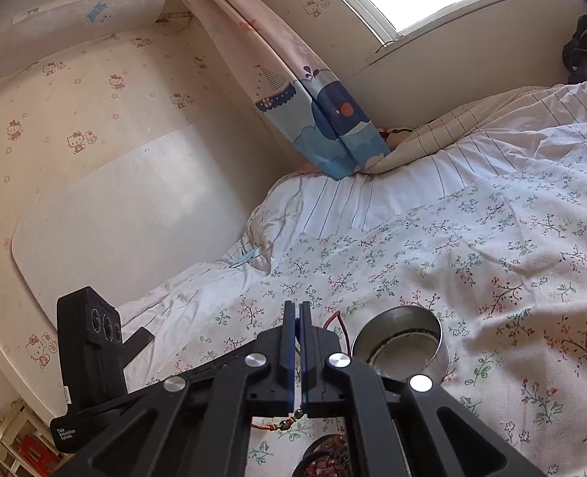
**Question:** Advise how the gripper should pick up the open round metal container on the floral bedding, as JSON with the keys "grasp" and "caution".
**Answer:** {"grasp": "Close one finger inside the rim and the other outside it, then lift slowly.", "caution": "Avoid pinching the loose bedding or snagging the cord next to it."}

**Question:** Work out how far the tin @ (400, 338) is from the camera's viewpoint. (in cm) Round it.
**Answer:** approximately 27 cm

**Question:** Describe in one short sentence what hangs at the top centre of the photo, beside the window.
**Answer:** It is a patterned curtain, gathered and hanging down towards the bed.

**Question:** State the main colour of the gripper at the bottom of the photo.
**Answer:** The gripper is black.

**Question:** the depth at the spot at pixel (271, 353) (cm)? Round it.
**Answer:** approximately 8 cm

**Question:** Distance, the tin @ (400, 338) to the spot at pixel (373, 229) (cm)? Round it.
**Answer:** approximately 39 cm

